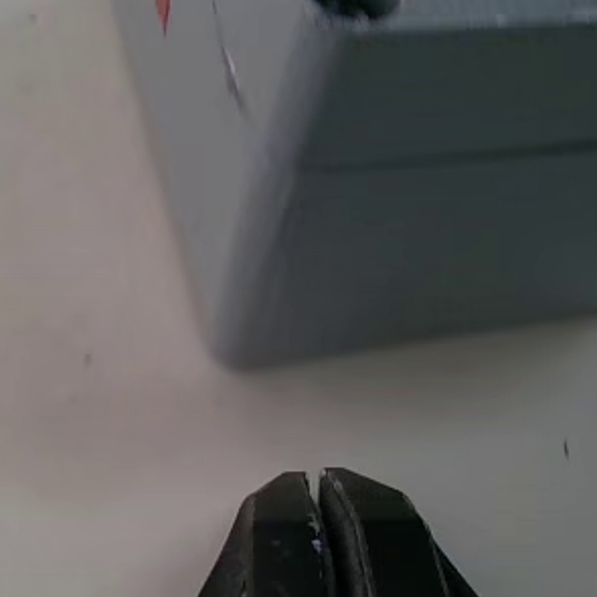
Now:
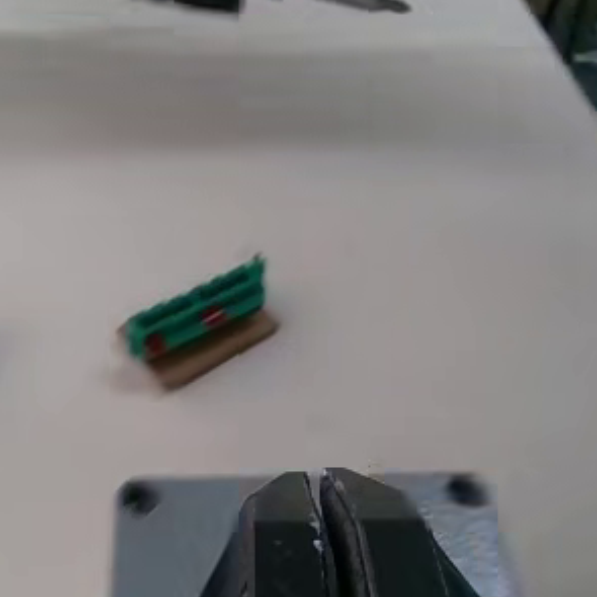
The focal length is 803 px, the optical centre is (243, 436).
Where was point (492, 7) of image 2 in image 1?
out of view
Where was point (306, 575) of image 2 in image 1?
on the gripper
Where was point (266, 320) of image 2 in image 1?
out of view
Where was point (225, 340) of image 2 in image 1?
out of view
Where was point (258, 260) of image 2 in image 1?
out of view
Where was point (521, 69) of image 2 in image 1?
out of view
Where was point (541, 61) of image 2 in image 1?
out of view
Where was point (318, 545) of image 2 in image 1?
on the gripper
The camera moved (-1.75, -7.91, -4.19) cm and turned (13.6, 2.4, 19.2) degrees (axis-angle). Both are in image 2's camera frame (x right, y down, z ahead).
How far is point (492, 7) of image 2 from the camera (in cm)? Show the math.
In image 1: out of view, so can't triangulate
Estimated depth: about 35.9 cm
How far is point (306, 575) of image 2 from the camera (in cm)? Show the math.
In image 1: it moves with the camera, so can't triangulate
Estimated depth: about 7.1 cm
